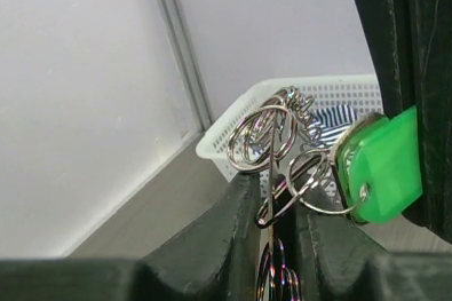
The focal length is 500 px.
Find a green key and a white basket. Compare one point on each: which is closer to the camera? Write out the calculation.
Green key: at (378, 160), depth: about 10.9 cm
White basket: at (334, 89), depth: about 87.7 cm
Compare the depths: 10.9 < 87.7
Closer: green key
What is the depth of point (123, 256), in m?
0.725
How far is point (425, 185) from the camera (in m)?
0.120
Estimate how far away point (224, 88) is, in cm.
102.4
